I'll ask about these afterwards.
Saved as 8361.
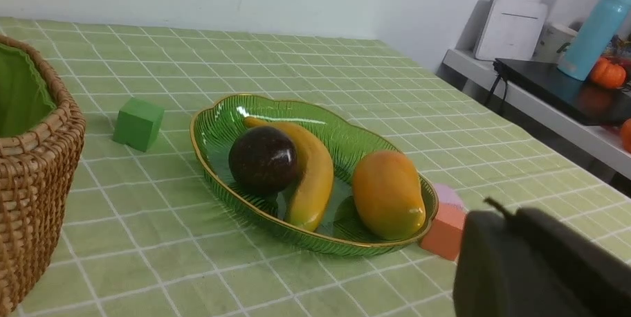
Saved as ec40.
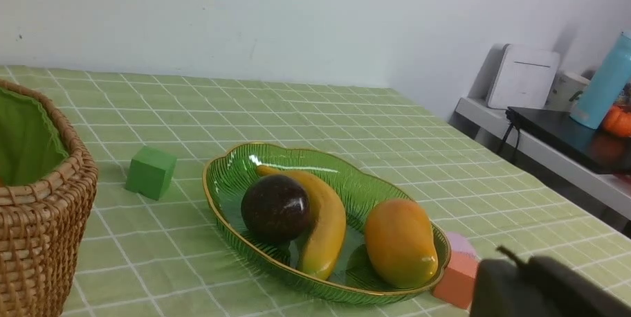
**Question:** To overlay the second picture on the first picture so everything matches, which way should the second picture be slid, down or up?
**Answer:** up

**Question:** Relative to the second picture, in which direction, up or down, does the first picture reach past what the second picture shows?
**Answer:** down

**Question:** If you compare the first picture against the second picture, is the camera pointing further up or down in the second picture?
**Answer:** up

